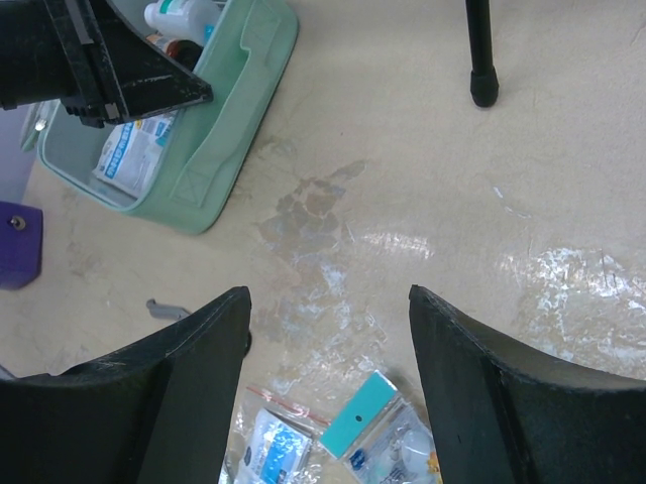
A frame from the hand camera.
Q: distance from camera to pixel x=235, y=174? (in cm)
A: 37.8 cm from the camera.
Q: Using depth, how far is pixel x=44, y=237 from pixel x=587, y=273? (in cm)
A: It's about 64.4 cm.
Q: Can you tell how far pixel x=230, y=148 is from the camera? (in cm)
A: About 35.2 cm.
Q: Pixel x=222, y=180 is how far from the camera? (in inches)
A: About 14.4 in from the camera.
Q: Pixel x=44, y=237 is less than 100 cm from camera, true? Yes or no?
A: Yes
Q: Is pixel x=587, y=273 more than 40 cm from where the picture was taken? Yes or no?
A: No
